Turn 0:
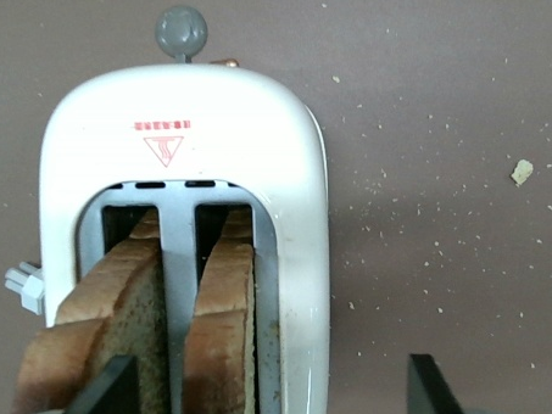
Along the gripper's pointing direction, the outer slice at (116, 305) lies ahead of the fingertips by 8 millimetres.
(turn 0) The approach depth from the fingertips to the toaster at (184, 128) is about 42 millimetres.
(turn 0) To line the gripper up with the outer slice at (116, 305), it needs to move 57 millimetres left.
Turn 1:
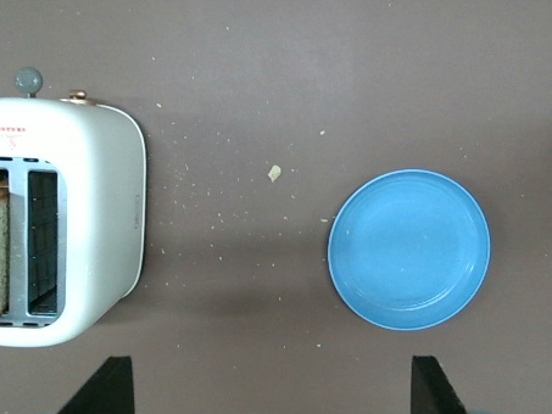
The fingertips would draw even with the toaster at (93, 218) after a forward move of 252 millimetres.
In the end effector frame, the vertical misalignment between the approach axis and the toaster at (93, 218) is 13 millimetres up.
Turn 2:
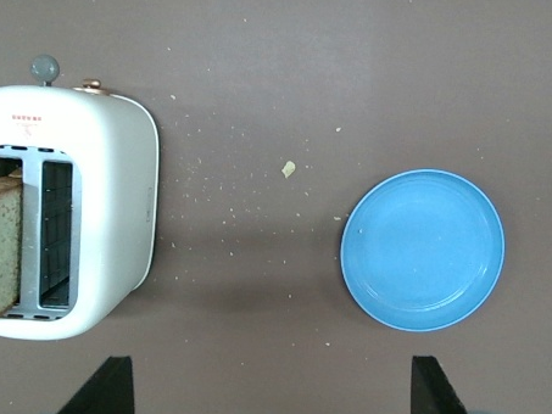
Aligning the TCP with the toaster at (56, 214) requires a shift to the left.
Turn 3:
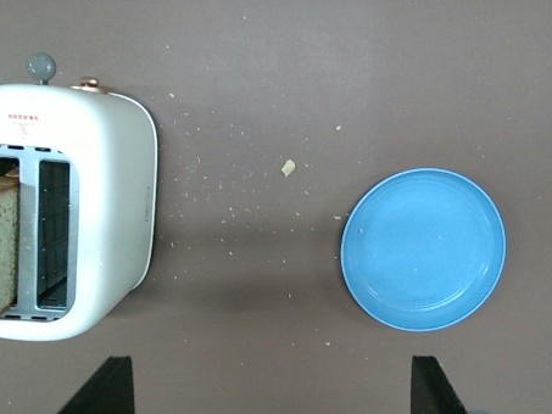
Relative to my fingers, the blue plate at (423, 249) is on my right.
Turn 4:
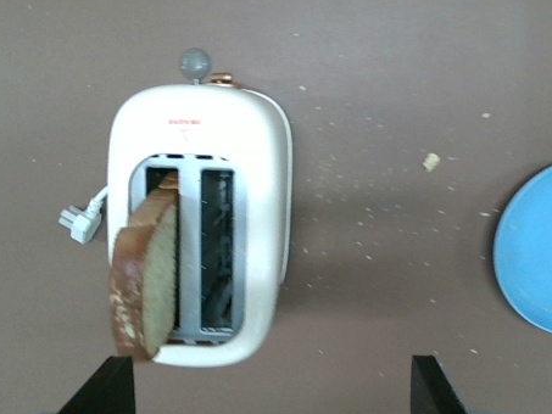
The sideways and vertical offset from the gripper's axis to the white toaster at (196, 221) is 72 millimetres left and 20 millimetres up.
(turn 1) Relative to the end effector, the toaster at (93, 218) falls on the left.
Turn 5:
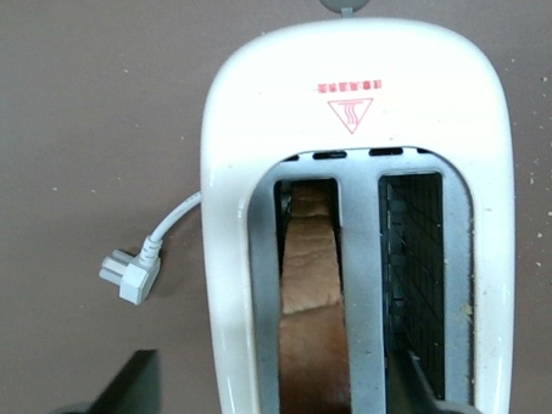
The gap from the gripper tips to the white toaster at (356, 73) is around 110 millimetres.
